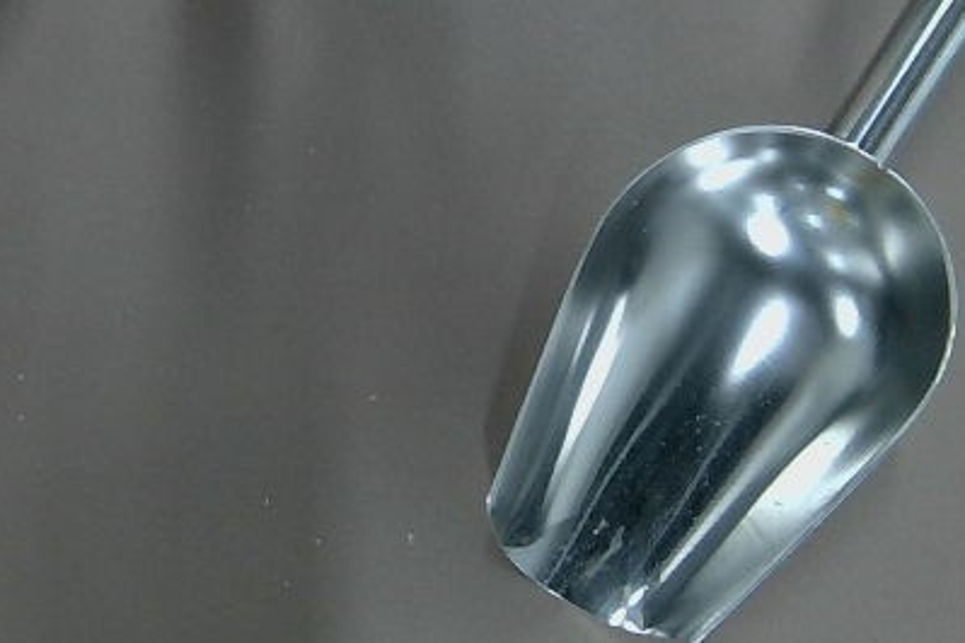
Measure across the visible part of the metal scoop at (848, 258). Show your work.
True size: about 8.3 cm
Edges: (704, 137), (951, 346)
Size in the image = sqrt((951 - 704)^2 + (346 - 137)^2) = 324 px
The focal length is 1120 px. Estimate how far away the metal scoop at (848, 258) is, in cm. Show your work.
Depth = focal length * true size / size in the image = 1120 * 8.3 / 324 = 28.7 cm
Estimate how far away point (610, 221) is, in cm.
29.8
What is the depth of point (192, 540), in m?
0.33
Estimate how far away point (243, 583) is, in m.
0.33
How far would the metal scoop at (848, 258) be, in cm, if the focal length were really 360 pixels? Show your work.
Depth = focal length * true size / size in the image = 360 * 8.3 / 324 = 9.2 cm
